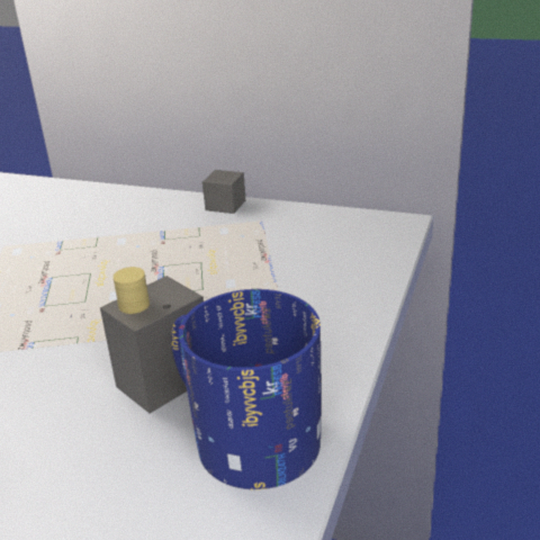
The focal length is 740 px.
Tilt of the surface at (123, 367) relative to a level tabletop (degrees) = 90
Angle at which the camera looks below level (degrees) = 30
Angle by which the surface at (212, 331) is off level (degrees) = 90
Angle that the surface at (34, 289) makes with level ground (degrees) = 0
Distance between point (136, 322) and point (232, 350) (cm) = 7
